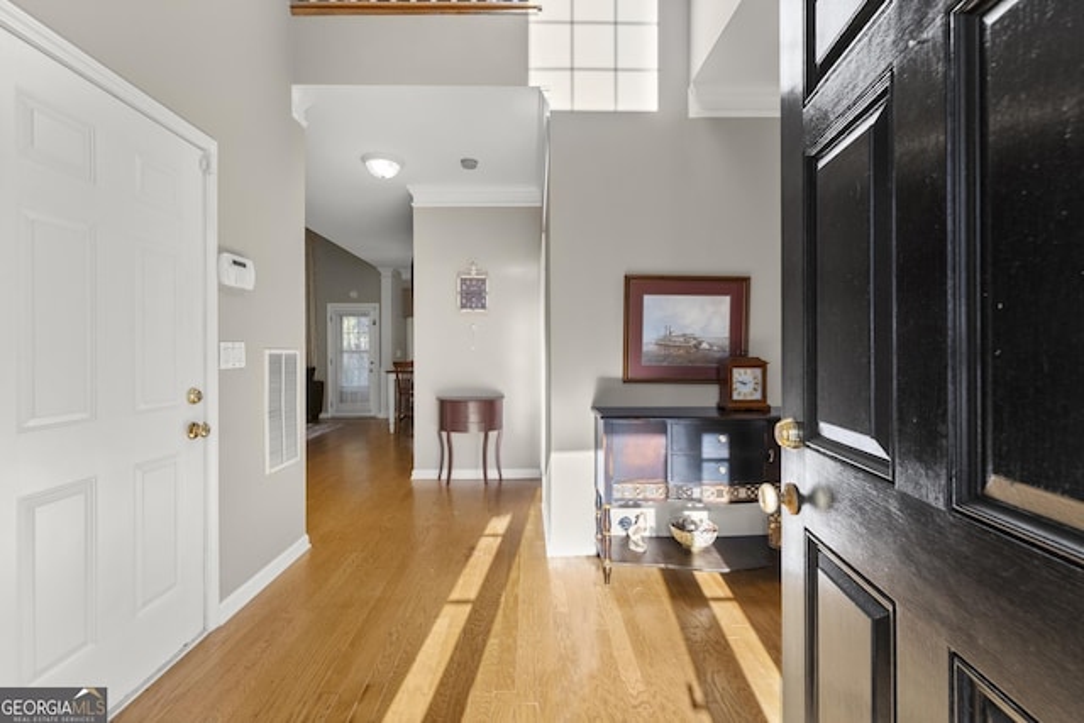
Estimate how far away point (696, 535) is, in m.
2.689
